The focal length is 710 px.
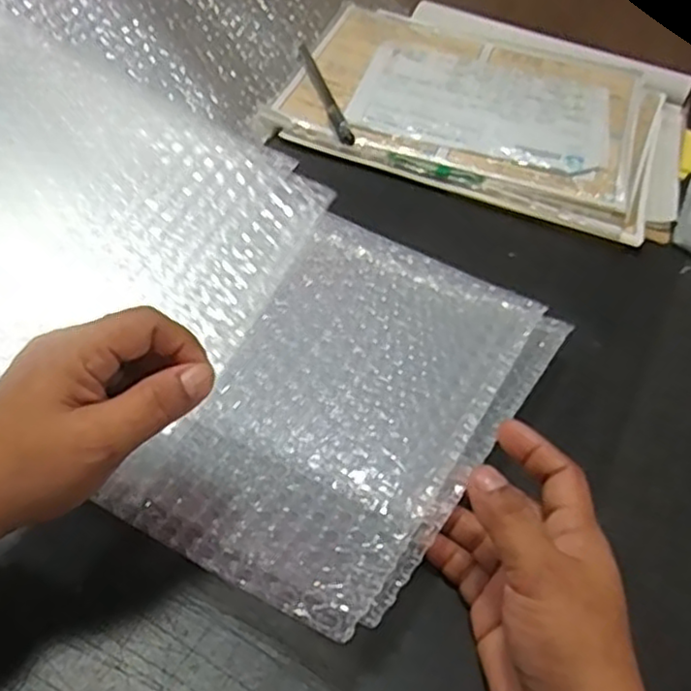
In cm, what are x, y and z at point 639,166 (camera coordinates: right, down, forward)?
(24.8, -15.1, 59.9)

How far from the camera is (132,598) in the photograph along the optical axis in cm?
32.6

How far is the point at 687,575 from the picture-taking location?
0.365m

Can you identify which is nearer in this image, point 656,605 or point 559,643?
point 559,643

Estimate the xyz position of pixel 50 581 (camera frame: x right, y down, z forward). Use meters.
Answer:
(-0.136, 0.109, 0.327)

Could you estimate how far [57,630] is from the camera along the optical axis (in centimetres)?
31.4

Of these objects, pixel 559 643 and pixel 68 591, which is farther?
pixel 68 591

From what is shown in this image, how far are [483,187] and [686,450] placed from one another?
24.9 centimetres

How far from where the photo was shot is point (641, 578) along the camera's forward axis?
0.362 meters

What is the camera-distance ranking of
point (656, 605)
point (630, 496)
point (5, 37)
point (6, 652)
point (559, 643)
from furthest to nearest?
point (5, 37) → point (630, 496) → point (656, 605) → point (6, 652) → point (559, 643)

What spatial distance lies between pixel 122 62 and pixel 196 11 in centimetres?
10.6

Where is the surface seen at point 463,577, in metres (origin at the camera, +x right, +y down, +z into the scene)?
(0.057, 0.111, 0.339)

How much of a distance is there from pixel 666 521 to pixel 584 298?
17.0cm

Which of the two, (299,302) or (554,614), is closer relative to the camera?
(554,614)

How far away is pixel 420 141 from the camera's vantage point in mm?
589

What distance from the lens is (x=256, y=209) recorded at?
43.4cm

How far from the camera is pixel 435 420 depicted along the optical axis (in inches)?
14.11

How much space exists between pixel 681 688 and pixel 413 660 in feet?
0.409

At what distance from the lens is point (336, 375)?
0.379 metres

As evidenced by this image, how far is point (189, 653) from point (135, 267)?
206 mm

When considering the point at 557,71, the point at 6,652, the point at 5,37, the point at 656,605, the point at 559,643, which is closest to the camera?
the point at 559,643

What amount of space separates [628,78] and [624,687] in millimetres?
581

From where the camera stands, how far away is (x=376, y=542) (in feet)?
1.056
